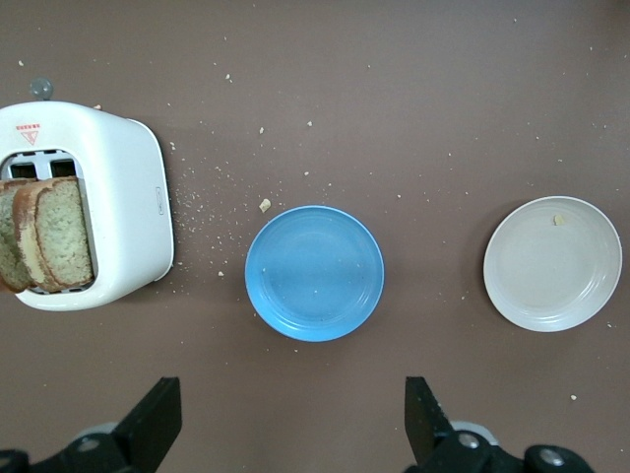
Q: For a two-finger grasp, how wide is the bread slice at <51, 236>?
A: 66 mm
